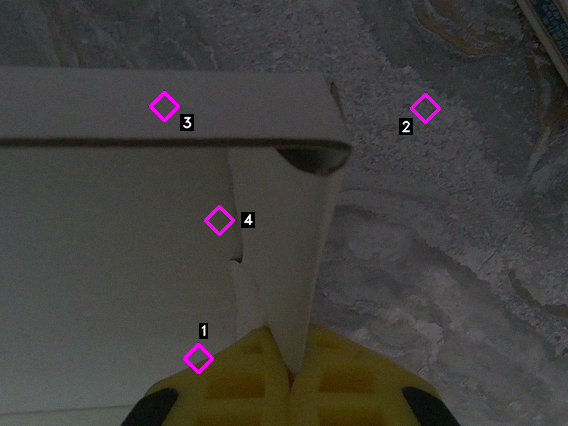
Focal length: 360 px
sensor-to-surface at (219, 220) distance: 122 mm.
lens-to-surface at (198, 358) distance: 147 mm.
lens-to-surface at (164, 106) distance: 53 mm.
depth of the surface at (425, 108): 133 mm.
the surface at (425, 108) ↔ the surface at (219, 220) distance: 86 mm.
